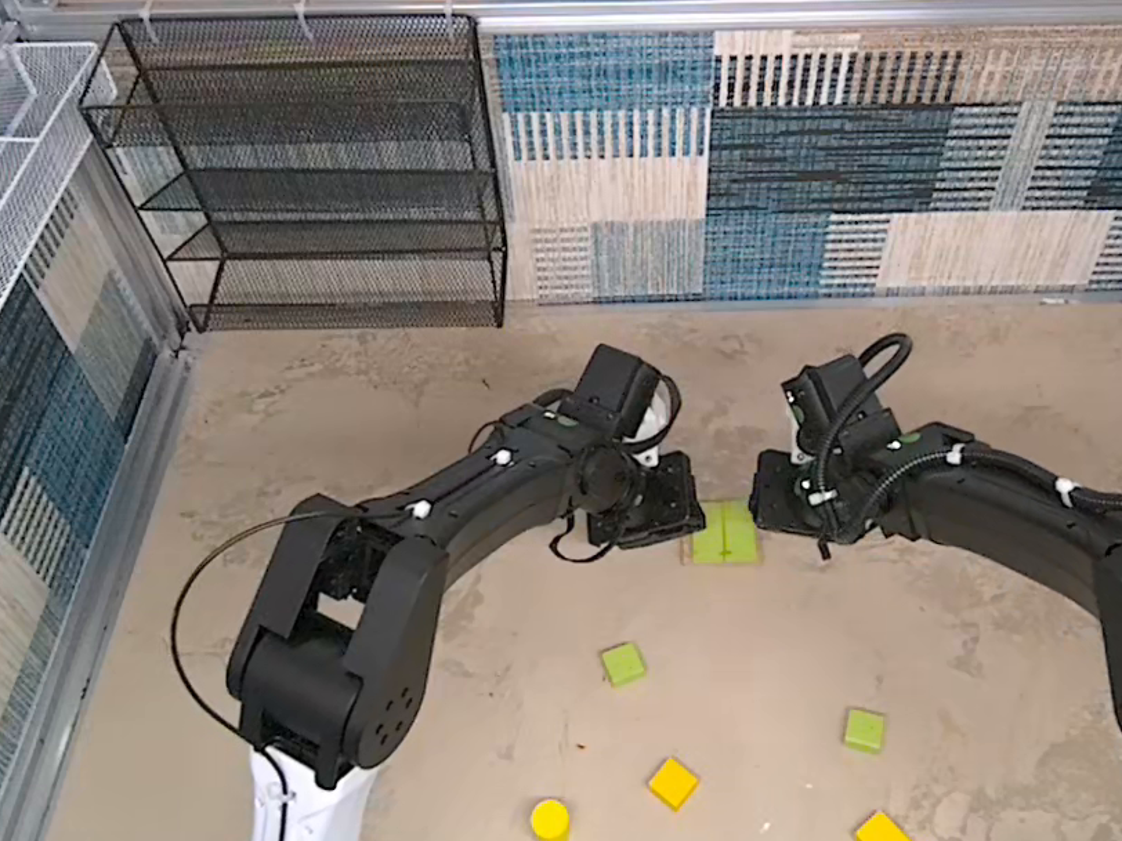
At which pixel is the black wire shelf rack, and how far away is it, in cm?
(289, 176), 112.6 cm
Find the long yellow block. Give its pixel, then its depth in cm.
(880, 837), 84.6 cm
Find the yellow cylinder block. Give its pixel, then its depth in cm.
(553, 825), 83.9 cm
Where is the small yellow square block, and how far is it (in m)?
(673, 783), 0.874 m
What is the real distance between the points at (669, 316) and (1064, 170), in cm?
46.3
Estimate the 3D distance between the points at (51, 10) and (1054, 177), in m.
1.009
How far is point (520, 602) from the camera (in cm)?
99.5
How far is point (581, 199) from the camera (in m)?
1.157
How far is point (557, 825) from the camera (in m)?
0.840
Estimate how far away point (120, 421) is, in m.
1.167
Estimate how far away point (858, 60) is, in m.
1.031
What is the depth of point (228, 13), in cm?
93.7
